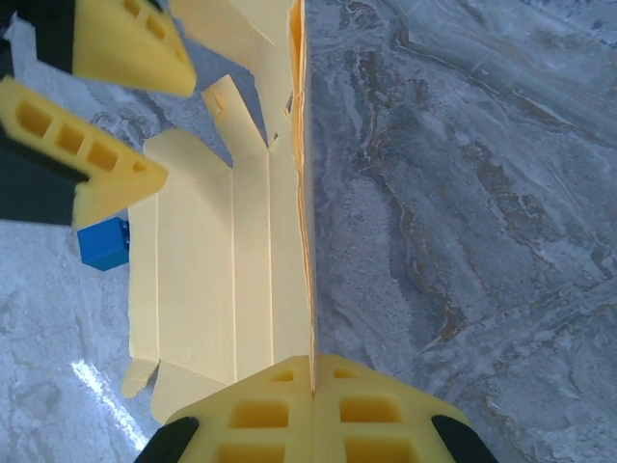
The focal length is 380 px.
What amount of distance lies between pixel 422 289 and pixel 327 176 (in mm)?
139

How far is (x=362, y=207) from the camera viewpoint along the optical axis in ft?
1.169

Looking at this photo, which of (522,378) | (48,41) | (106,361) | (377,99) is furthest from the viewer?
(377,99)

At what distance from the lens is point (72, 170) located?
0.127 m

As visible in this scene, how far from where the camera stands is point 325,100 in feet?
1.313

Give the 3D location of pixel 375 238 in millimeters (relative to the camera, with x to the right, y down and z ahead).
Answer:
(60, 6, 345)

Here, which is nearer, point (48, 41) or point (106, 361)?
point (48, 41)

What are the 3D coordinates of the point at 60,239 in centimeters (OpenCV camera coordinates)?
(-24.4, 0.8, 36.5)

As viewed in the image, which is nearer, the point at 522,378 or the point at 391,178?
the point at 522,378

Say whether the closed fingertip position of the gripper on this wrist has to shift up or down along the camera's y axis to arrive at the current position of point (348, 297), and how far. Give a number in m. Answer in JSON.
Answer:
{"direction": "down", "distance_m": 0.022}

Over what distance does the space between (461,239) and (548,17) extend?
292 mm

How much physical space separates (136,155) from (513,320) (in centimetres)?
30.9

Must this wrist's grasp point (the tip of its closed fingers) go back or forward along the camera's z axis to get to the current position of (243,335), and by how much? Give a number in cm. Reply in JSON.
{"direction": "forward", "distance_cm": 12.8}

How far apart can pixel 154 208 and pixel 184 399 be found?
133mm

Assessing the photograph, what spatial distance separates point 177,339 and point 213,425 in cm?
21.1

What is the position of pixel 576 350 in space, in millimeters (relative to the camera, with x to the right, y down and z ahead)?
(217, 96, 302)

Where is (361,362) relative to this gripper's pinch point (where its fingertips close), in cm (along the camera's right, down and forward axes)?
(4.1, 7.2, 21.7)

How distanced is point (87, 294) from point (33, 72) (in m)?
0.290

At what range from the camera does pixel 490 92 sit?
0.391 meters

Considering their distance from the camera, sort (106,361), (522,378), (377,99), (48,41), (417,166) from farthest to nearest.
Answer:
(377,99) → (417,166) → (106,361) → (522,378) → (48,41)

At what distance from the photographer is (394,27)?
1.406 ft

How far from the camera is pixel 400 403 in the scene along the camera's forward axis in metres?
0.068

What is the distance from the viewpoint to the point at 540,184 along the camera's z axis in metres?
0.353

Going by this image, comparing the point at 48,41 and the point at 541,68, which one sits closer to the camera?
the point at 48,41

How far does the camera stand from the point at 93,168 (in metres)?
0.134

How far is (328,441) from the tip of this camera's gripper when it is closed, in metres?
0.036

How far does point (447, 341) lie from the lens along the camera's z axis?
31.1 centimetres
